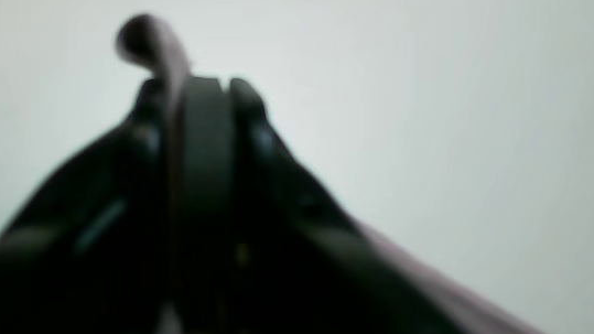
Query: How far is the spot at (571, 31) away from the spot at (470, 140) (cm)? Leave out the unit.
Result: 9.6
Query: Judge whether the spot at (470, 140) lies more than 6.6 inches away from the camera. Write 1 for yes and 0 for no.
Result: 1
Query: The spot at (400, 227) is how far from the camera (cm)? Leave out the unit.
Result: 23.2
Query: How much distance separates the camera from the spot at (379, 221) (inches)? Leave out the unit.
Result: 9.1
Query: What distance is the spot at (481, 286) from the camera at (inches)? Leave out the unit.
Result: 9.1
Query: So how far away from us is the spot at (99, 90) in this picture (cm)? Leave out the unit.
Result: 21.6
